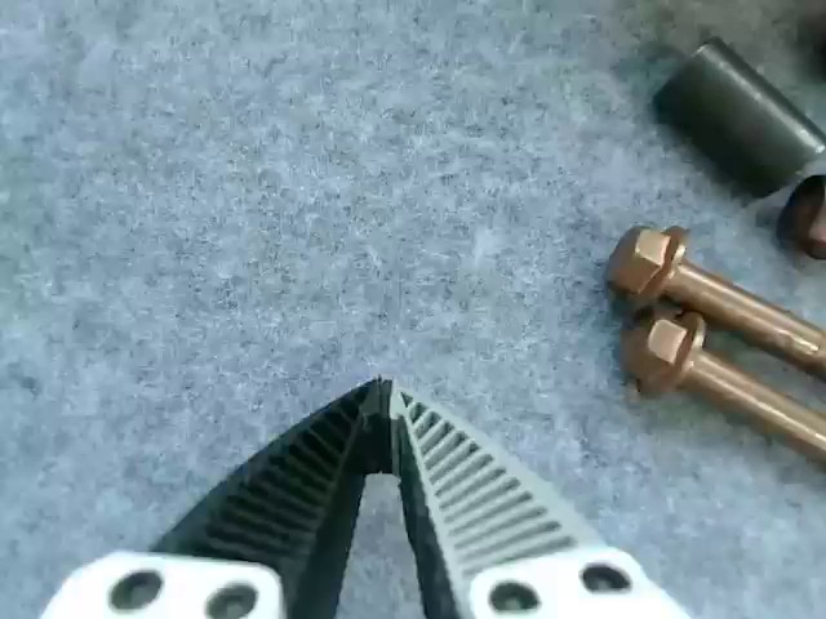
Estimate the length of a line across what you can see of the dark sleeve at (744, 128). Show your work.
Actual span ≈ 3.4 cm
Edge pixels: (676, 68), (798, 177)
Span in pixels = √((798 − 676)² + (177 − 68)²) = 164 px
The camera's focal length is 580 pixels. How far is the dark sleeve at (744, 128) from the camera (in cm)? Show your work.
Distance = focal length × actual span / span in pixels = 580 × 3.4 / 164 = 12.0 cm
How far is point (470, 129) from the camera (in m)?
0.14
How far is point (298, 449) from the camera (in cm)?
10.5
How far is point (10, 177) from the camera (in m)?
0.15
